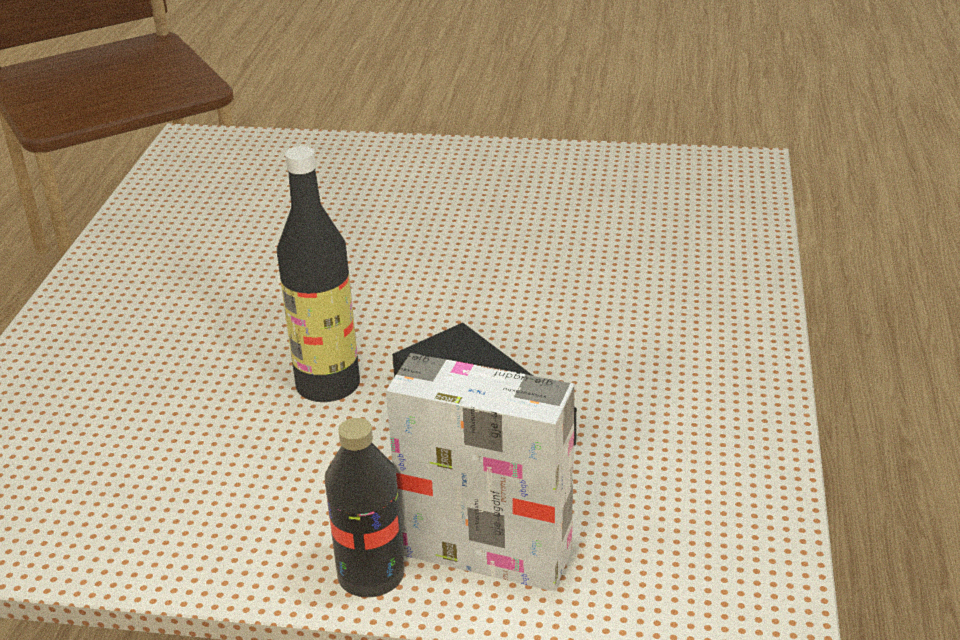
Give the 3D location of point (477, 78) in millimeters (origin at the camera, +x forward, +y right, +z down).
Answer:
(3777, -7, -717)

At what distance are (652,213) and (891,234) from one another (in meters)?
1.39

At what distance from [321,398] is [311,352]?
65 mm

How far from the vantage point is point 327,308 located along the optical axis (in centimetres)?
139.4

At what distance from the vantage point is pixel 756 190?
1.84 m

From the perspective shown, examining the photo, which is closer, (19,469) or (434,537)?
(434,537)

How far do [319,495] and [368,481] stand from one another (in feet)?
0.68

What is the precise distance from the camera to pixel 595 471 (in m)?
1.35

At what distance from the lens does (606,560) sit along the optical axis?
1246 mm

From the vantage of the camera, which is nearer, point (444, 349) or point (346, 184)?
point (444, 349)

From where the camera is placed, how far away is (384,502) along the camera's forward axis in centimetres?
115.8

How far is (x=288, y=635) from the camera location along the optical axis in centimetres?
119.7

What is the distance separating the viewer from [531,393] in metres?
1.13

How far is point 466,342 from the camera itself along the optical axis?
1462 mm

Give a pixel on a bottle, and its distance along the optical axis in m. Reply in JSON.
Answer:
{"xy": [364, 514], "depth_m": 1.154}

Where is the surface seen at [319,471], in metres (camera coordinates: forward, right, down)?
(1.367, -0.172, 0.163)

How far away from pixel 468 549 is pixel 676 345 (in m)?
0.44

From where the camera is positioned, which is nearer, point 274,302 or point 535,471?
point 535,471
